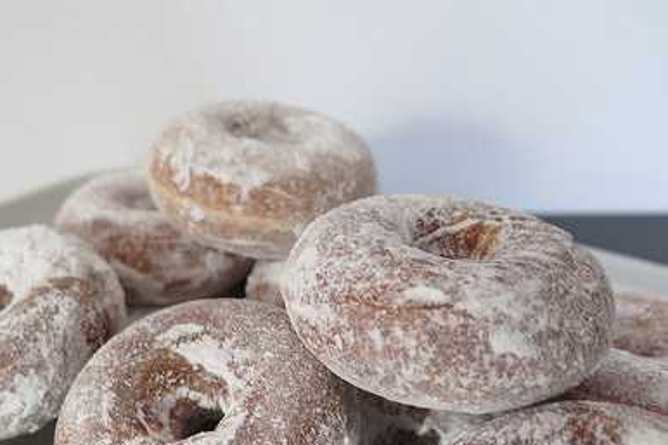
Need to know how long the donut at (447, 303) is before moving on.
My estimate is 8.4 centimetres.

